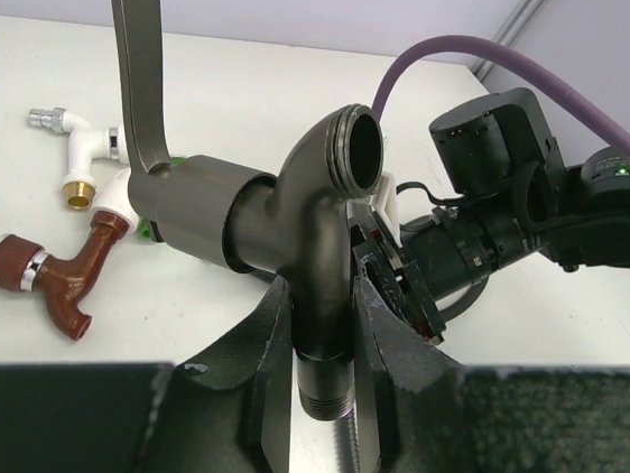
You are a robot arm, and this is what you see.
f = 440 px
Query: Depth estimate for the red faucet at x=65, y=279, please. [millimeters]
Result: 321
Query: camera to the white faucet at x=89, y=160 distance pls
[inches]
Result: 15.6
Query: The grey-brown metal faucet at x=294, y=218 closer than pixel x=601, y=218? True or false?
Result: true
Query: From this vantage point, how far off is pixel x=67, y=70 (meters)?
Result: 0.474
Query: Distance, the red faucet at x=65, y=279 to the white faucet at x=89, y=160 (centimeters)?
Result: 12.6
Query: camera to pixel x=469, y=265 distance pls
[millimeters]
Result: 309
